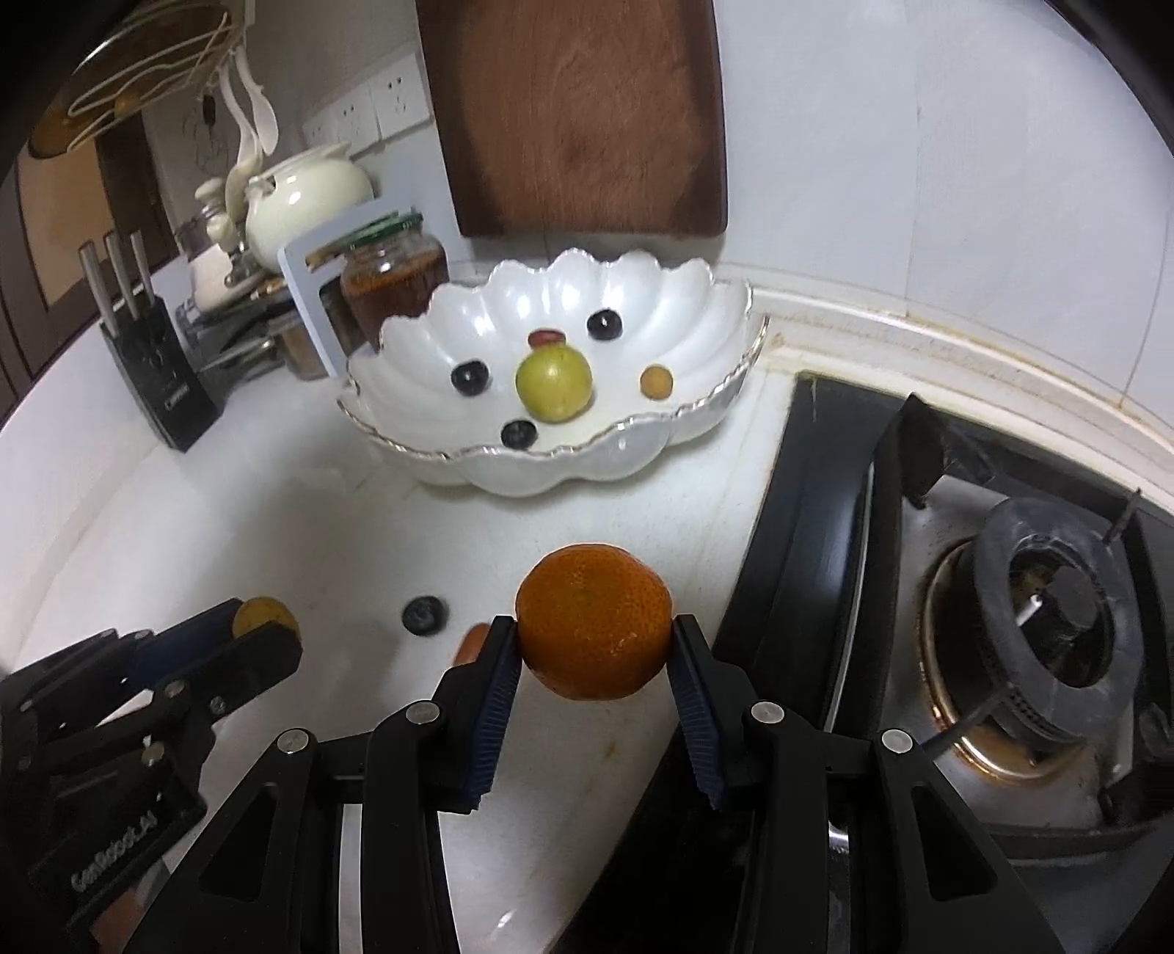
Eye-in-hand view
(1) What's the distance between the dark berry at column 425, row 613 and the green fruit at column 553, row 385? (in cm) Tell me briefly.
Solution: Roughly 15.0 cm.
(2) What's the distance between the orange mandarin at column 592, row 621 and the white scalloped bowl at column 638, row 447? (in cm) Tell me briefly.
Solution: Roughly 11.1 cm.
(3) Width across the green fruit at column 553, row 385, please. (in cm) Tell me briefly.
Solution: Around 4.7 cm, I'd say.
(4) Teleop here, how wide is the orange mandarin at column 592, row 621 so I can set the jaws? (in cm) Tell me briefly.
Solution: 4.0 cm wide.
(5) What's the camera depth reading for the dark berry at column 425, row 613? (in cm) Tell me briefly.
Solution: Close to 20.2 cm.
